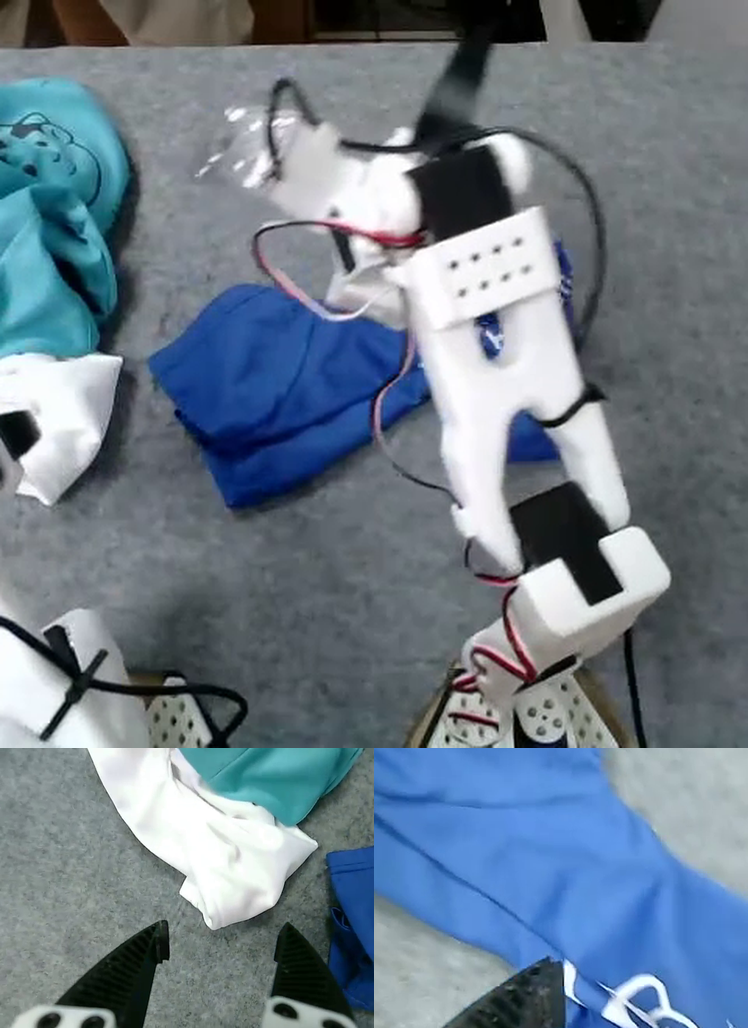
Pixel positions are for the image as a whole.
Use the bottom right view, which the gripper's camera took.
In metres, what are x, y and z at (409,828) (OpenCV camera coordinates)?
(-0.068, -0.027, 0.241)

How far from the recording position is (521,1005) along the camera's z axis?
115 mm

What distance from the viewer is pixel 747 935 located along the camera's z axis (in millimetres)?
277

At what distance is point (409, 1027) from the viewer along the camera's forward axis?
10.81 inches

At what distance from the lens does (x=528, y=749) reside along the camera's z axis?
9.53 inches

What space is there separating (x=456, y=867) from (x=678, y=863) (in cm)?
11.3

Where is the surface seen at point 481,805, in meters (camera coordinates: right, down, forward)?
(-0.037, -0.039, 0.246)

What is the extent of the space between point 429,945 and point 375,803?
75 millimetres

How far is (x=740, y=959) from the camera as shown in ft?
0.909

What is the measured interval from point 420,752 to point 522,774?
1.79 inches

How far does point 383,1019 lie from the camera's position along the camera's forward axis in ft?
0.892

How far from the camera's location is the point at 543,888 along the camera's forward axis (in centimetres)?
25.7

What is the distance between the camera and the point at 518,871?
0.836ft

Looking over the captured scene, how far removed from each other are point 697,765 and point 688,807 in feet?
0.072
